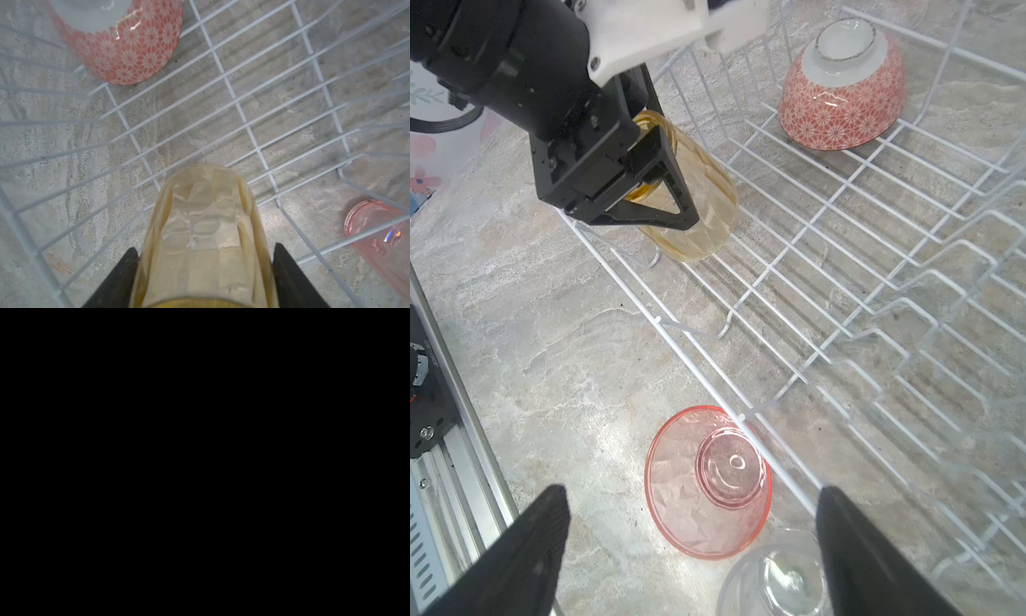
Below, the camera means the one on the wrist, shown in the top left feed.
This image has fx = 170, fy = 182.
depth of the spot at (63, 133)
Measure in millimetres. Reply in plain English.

The camera is 204 millimetres from the spot at (63, 133).

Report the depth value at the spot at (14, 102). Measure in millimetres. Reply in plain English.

Its depth is about 202 millimetres.

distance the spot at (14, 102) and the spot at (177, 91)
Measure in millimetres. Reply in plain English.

I'd say 199 millimetres.

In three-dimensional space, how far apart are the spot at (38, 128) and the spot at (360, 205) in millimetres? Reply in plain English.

roughly 392 millimetres

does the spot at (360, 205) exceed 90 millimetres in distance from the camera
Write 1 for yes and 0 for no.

1

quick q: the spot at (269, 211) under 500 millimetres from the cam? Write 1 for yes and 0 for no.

1

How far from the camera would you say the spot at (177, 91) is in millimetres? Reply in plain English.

The depth is 197 millimetres.

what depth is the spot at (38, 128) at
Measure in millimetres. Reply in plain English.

204 millimetres.

